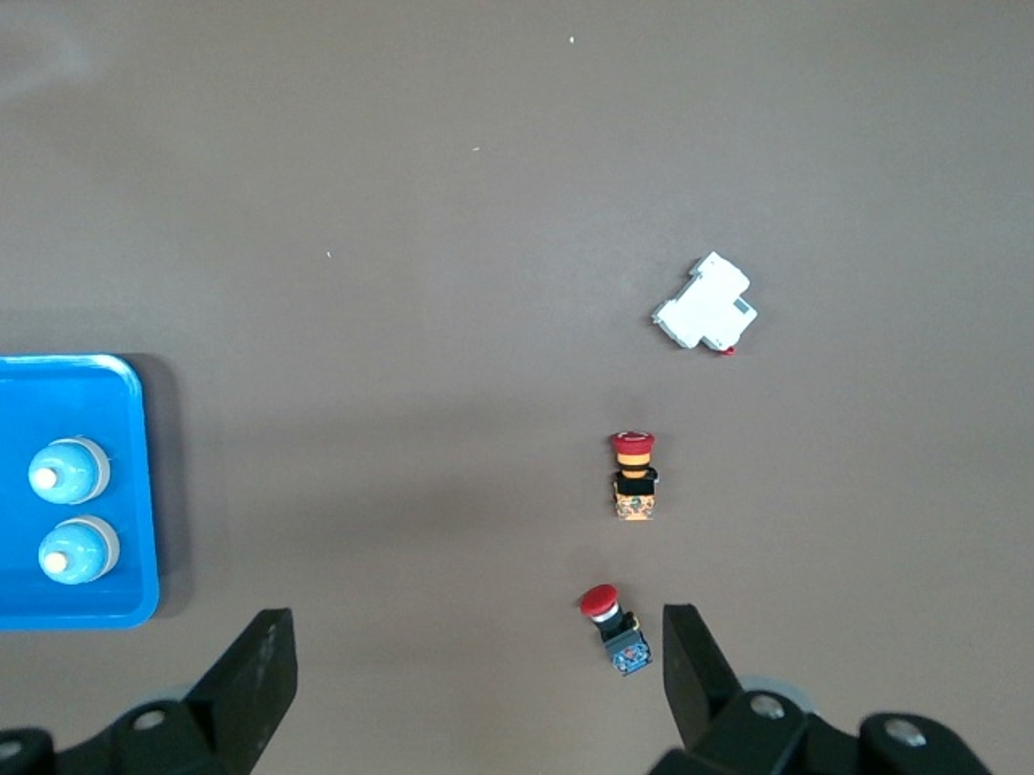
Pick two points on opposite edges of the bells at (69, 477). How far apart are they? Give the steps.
Physical span ≈ 6.1 cm
Edges: (69, 439), (69, 504)
Span in pixels = 504 - 439 = 65 px
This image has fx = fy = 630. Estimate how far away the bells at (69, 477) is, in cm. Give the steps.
Depth = focal length × physical span / span in pixels = 630 × 6.1 / 65 = 59.1 cm
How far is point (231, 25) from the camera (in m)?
0.566
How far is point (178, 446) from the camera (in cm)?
60.8
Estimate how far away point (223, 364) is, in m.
0.597
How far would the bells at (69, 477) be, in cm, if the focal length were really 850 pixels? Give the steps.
Depth = focal length × physical span / span in pixels = 850 × 6.1 / 65 = 79.8 cm
